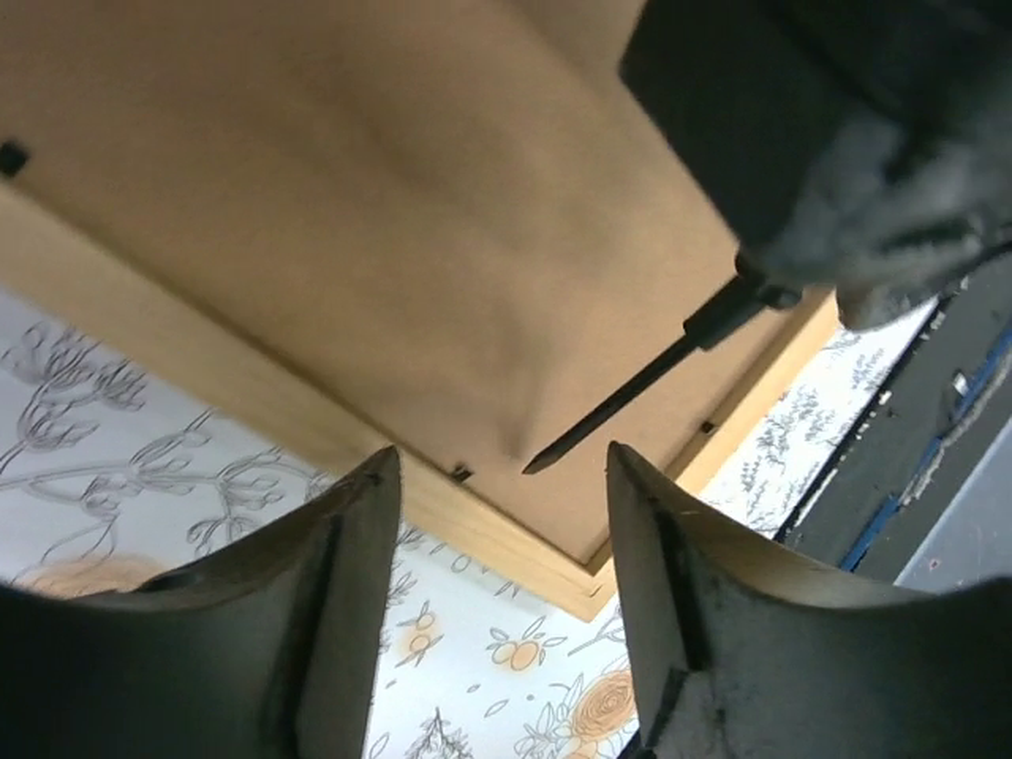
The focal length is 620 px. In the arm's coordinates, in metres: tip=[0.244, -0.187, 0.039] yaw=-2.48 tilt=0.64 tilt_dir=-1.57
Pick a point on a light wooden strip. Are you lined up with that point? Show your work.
Light wooden strip: at (54, 264)
Going straight down, the gripper lands at: (465, 417)
Gap right in the picture ≈ -0.083 m
Gap up in the picture ≈ 0.052 m
Picture right, in the arm's axes = (cos(yaw), sin(yaw)) = (cos(-2.48), sin(-2.48)) = (-0.789, -0.614)
Picture up, in the arm's axes = (-sin(yaw), cos(yaw)) = (0.614, -0.789)
Move = gap right · picture right + gap up · picture up = -0.083 · (-0.789, -0.614) + 0.052 · (0.614, -0.789) = (0.097, 0.010) m
Target = tip + move = (0.244, -0.187) + (0.097, 0.010) = (0.341, -0.177) m
Length of the move = √(0.097² + 0.010²) = 0.098 m
Lined up (within 0.02 m)? 0.098 ≥ 0.02, so no
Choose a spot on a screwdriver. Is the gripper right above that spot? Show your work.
Screwdriver: at (750, 293)
Going straight down, the gripper lands at: (465, 417)
Gap right in the picture ≈ 0.039 m
Gap up in the picture ≈ 0.044 m
Picture right, in the arm's axes = (cos(yaw), sin(yaw)) = (cos(-2.48), sin(-2.48)) = (-0.789, -0.614)
Picture up, in the arm's axes = (-sin(yaw), cos(yaw)) = (0.614, -0.789)
Move = gap right · picture right + gap up · picture up = 0.039 · (-0.789, -0.614) + 0.044 · (0.614, -0.789) = (-0.004, -0.059) m
Target = tip + move = (0.244, -0.187) + (-0.004, -0.059) = (0.240, -0.246) m
Length of the move = √((-0.004)² + (-0.059)²) = 0.059 m
Lined up (within 0.02 m)? 0.059 ≥ 0.02, so no
